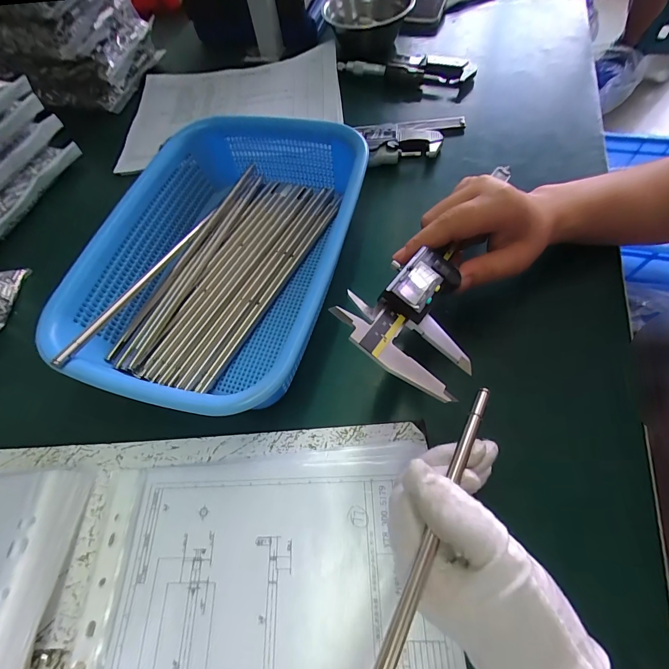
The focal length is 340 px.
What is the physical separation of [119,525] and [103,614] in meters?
0.050

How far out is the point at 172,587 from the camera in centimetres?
22.7

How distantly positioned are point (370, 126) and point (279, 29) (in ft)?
0.736

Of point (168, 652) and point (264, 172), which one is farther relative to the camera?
point (264, 172)

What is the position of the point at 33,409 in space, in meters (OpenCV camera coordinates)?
(-0.324, 0.081, 0.371)

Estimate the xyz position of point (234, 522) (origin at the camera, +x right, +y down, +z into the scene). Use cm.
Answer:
(-7.0, 13.2, 24.1)

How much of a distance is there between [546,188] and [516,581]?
0.879ft

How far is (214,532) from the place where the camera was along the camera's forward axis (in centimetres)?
24.0

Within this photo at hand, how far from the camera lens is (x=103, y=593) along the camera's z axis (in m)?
0.227

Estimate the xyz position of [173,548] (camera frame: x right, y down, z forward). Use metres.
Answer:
(-0.111, 0.147, 0.237)

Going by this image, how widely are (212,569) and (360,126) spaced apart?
0.467 metres

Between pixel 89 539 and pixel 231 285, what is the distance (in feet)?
0.738

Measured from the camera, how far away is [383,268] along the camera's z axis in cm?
44.6

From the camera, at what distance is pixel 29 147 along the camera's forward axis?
0.408m

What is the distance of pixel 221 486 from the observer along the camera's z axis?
0.252 metres

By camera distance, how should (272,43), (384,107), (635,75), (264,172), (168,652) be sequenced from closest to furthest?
(168,652) < (264,172) < (384,107) < (272,43) < (635,75)

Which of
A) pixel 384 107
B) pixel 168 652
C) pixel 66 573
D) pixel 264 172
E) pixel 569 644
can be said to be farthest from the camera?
pixel 384 107

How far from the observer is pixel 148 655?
0.691 ft

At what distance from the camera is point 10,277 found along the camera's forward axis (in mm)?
366

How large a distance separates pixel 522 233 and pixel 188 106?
47.3 centimetres

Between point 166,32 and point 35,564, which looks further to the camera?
point 166,32

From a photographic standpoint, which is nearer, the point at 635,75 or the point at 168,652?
the point at 168,652

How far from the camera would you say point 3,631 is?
202 mm
